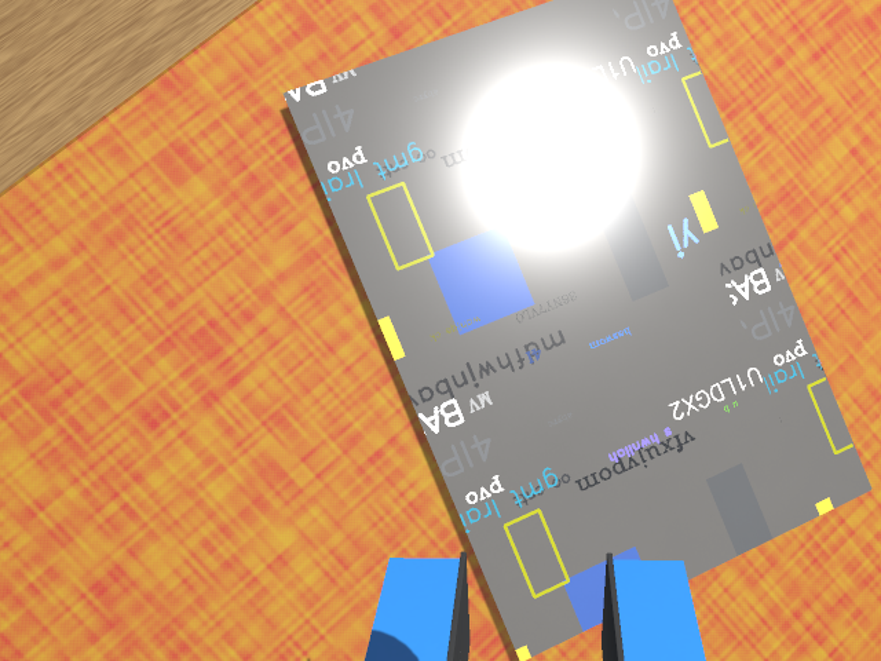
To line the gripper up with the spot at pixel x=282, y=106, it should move 8.9 centimetres left and 3.1 centimetres up.
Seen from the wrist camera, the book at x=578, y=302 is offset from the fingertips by 1.4 centimetres right.
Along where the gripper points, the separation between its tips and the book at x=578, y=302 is 16.5 centimetres.
